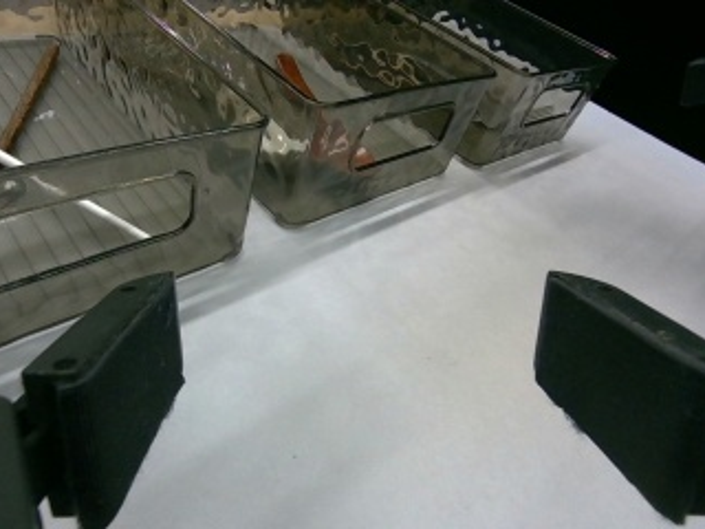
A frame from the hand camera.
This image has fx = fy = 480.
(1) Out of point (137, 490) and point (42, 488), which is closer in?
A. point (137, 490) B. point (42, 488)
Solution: B
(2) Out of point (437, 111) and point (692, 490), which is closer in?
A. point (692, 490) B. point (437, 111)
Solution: A
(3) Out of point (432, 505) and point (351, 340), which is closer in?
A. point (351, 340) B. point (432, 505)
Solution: B
